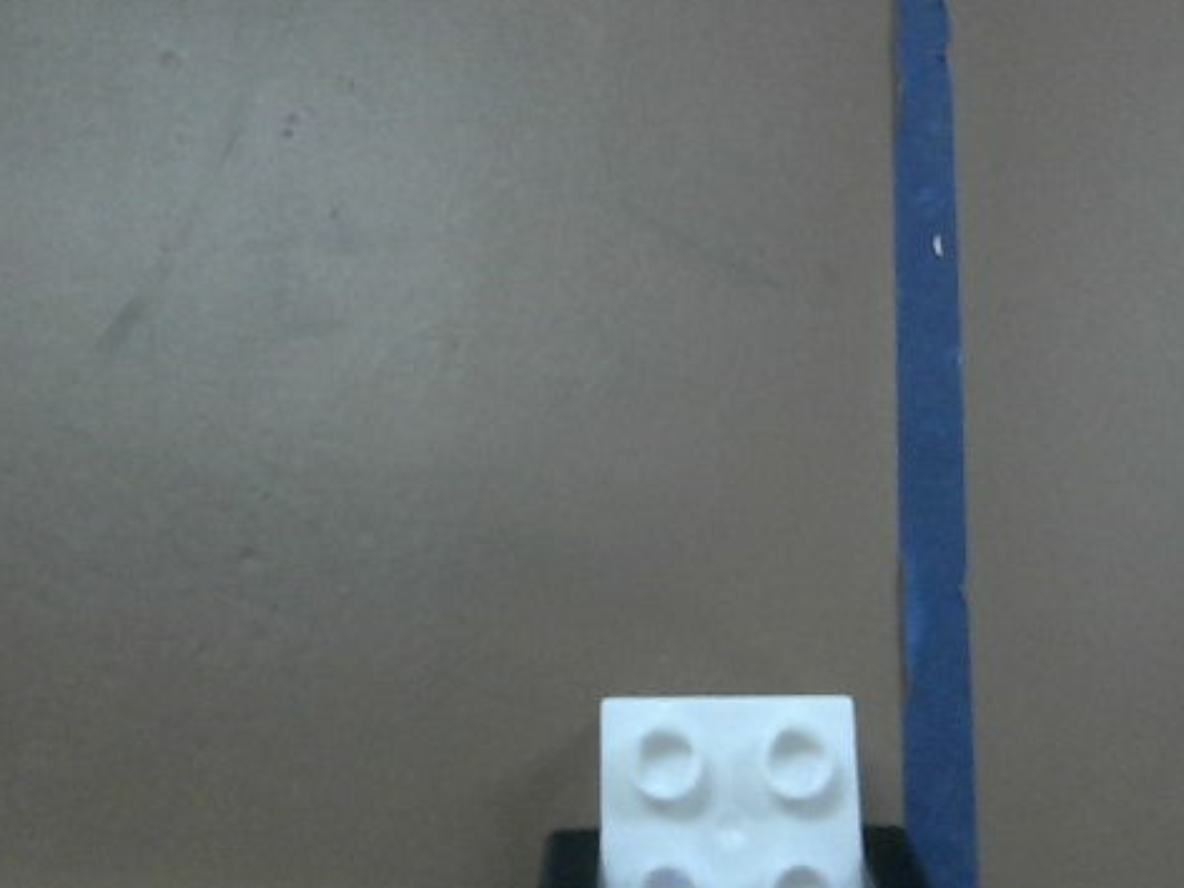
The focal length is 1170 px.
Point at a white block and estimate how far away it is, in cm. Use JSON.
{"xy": [731, 829], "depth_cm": 14.4}
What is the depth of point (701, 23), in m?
0.20
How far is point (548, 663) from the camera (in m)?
0.17
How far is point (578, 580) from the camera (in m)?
0.17
